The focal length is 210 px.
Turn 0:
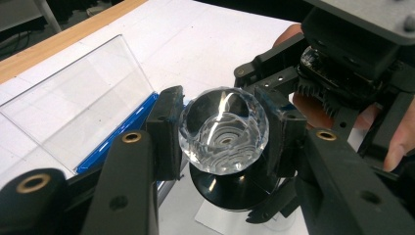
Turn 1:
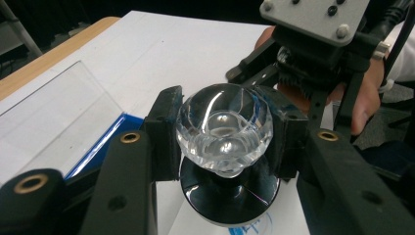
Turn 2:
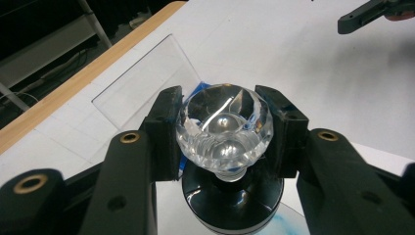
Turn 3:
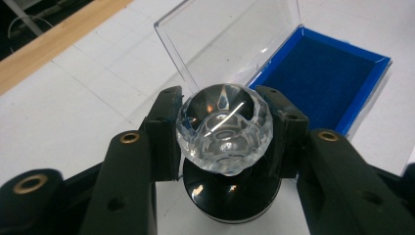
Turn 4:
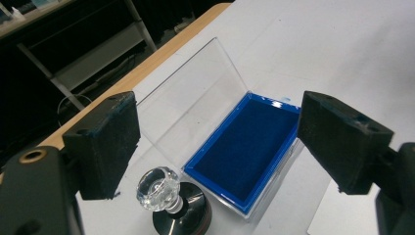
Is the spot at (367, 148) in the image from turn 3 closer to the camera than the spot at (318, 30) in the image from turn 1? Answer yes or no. No
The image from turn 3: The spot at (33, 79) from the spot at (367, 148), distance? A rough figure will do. 341 millimetres
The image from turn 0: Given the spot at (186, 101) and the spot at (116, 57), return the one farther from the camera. The spot at (186, 101)
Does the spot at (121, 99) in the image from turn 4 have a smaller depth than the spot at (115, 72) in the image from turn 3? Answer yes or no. Yes
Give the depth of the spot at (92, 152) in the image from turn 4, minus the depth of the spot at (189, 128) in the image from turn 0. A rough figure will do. -21 millimetres
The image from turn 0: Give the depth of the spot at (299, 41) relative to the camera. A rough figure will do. 149 millimetres
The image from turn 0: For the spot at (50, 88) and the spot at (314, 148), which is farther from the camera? The spot at (50, 88)
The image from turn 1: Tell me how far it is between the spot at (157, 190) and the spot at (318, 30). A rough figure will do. 206 millimetres
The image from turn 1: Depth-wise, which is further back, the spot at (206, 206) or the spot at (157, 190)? The spot at (157, 190)
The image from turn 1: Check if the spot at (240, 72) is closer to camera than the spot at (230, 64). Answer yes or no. Yes
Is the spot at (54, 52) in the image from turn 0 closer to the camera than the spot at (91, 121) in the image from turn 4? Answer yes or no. No
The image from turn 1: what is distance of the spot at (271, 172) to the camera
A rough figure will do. 97 millimetres
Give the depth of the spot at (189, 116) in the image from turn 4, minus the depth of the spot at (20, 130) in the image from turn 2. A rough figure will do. -123 millimetres
